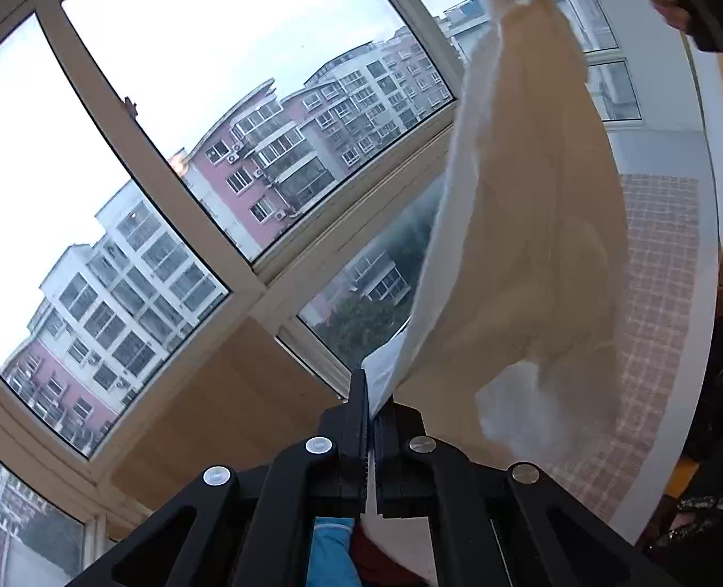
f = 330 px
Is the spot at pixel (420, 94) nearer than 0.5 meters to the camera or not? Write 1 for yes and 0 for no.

0

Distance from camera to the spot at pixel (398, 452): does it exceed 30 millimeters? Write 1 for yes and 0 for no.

1

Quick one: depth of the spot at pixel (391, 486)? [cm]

6.6 centimeters

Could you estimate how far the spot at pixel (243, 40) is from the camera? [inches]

25.0 inches

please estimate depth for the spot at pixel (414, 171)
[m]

0.849 meters

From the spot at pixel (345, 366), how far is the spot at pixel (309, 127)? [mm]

639 millimeters

